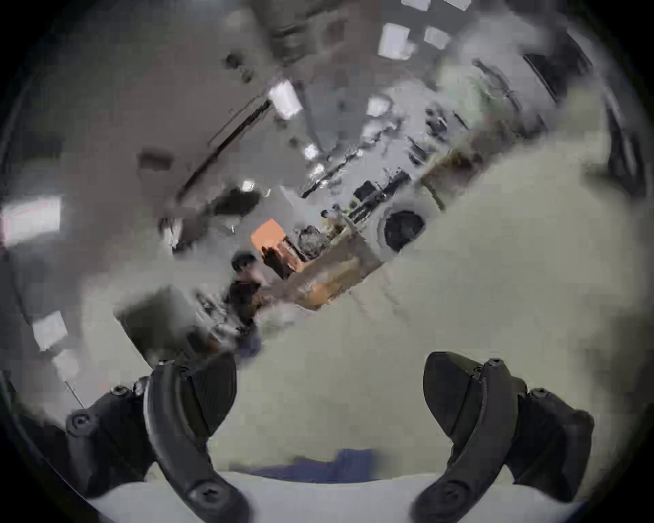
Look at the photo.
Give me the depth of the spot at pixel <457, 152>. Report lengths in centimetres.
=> It's about 121.6 cm away.
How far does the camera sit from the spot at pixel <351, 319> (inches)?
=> That's 26.0 in.
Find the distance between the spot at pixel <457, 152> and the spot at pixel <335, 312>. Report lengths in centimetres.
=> Around 160.0 cm, point to point.
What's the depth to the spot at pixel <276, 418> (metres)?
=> Somewhere near 0.379 m.
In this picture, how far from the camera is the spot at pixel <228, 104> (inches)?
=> It's 125.1 in away.
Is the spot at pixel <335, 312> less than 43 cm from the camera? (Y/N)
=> N.
